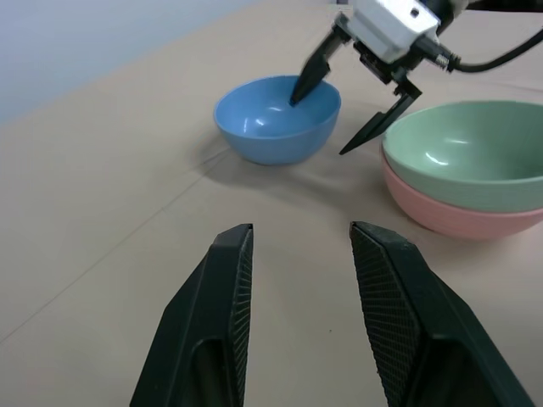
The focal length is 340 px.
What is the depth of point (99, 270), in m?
0.29
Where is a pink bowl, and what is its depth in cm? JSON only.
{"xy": [442, 218], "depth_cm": 23.4}
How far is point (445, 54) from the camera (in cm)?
22.5
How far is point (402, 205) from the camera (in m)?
0.26
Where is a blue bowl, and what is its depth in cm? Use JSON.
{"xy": [291, 142], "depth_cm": 31.4}
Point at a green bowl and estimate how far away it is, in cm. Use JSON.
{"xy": [470, 154], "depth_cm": 30.0}
